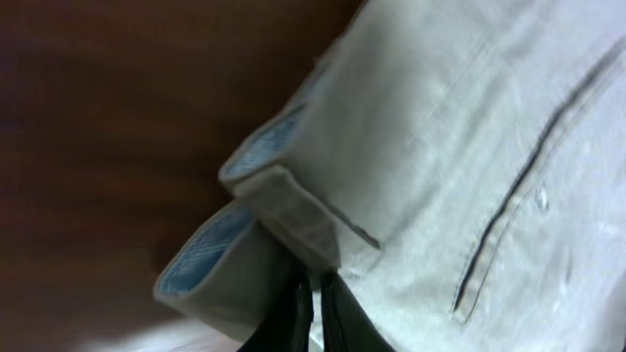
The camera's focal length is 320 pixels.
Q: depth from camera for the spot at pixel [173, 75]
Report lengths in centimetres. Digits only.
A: 6.6
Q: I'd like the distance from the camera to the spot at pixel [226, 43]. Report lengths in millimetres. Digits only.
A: 70
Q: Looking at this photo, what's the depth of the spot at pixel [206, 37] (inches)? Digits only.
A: 2.6
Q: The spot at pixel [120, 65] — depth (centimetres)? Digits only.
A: 6.0
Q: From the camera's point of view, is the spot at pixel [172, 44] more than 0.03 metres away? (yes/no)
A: yes
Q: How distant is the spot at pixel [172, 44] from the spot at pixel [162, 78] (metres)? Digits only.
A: 0.007
